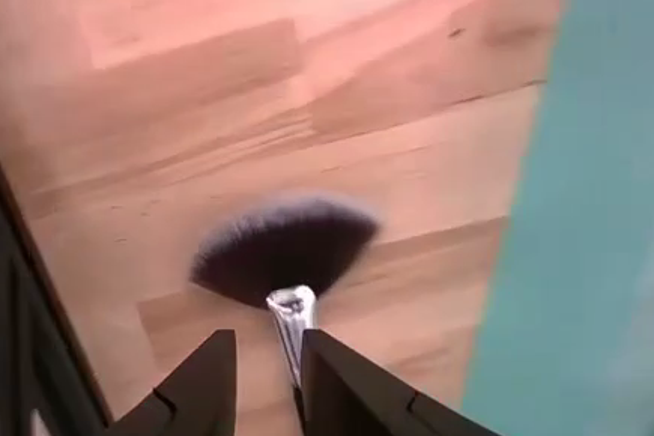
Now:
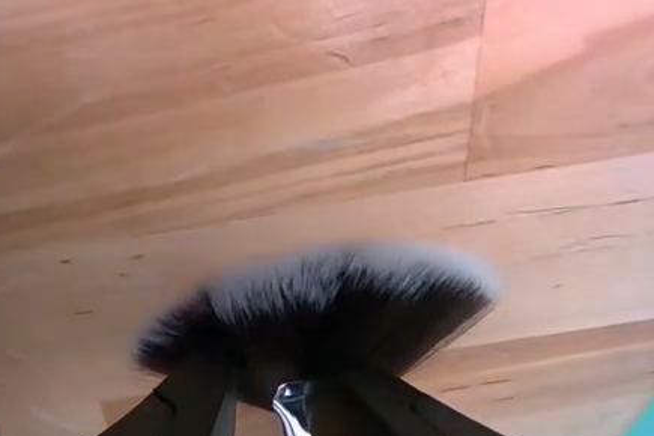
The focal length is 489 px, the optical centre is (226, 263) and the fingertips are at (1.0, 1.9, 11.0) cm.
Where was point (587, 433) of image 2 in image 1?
[455, 319]
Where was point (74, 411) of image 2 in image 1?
[119, 309]
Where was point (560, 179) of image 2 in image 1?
[372, 139]
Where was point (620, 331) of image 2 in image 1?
[450, 233]
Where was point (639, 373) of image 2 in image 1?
[470, 268]
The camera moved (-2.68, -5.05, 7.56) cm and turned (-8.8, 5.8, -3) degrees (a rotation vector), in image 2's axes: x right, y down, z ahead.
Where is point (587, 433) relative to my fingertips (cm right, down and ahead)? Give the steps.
Match in image 1: (455, 319)
Lens distortion: small
With the camera's turn undone = (455, 319) rotated by (8.8, -5.8, 3) degrees = (395, 253)
Shift in x = 395 - 587 = -192 px
Pixels from centre = 395 - 226 = 169 px
Depth = (focal length * move right - pixels from centre * move ahead) / shift = (489 * (-2.68) - 169 * 7.56) / (-192) = (-1310.52 - 1277.64) / (-192) = -2588.16 / (-192) = 13.5 cm
Right of the camera ~ 10.1 cm
Down from the camera ~ 4.8 cm
Offset = (right, down, depth) - fingertips = (10.1, 4.8, 13.5) - (1.0, 1.9, 11.0) = (9.1, 2.9, 2.5) cm
Between the fingers? no
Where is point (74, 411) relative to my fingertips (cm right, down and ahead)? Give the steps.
Match in image 1: (119, 309)
Lens distortion: small
With the camera's turn undone = (119, 309) rotated by (8.8, -5.8, 3) degrees = (66, 227)
Shift in y = 227 - 411 = -184 px
Pixels from centre = 227 - 263 = -36 px
Depth = (focal length * move down - pixels from centre * move ahead) / shift = (489 * (-5.05) - (-36) * 7.56) / (-184) = (-2469.45 - (-272.16)) / (-184) = -2197.29 / (-184) = 11.9 cm
Right of the camera = (x - centre x) * depth / focal length = (74 - 226) * 11.9 / 489 = -3.7 cm
Down from the camera = (y - centre y) * depth / focal length = (411 - 263) * 11.9 / 489 = 3.6 cm
Offset = (right, down, depth) - fingertips = (-3.7, 3.6, 11.9) - (1.0, 1.9, 11.0) = (-4.7, 1.7, 0.9) cm
Between the fingers? no
